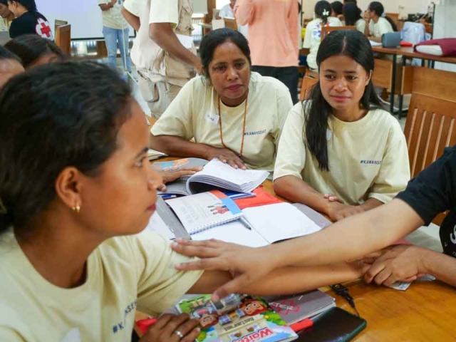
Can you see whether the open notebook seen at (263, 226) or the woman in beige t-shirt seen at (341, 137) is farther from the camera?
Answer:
woman in beige t-shirt
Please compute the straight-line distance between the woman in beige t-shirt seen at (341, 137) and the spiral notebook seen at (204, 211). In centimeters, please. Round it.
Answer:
64
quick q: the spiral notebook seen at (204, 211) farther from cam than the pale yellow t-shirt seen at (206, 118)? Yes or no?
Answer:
No.
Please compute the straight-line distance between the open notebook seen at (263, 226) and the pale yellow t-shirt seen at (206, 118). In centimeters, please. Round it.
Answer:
88
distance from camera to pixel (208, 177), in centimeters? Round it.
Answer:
216
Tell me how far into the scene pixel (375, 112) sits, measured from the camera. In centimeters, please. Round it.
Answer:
235
